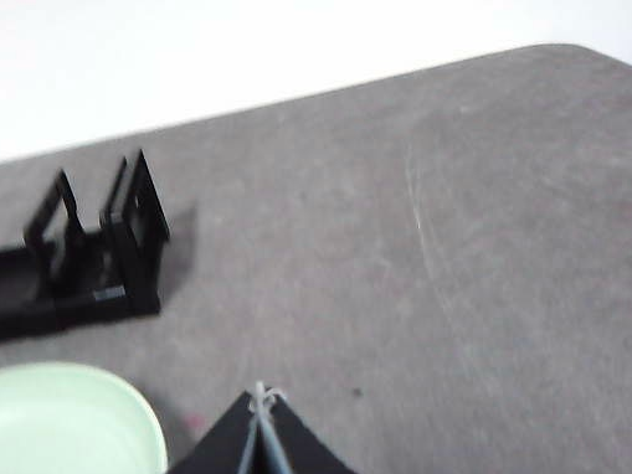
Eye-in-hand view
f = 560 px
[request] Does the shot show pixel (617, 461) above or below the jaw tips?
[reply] below
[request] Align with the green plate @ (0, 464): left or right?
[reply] left
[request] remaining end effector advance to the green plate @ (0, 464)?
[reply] 13.8 centimetres
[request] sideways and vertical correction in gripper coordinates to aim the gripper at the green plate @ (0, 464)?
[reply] left 14.3 centimetres and down 12.4 centimetres
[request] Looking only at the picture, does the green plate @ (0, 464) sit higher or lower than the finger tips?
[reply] lower
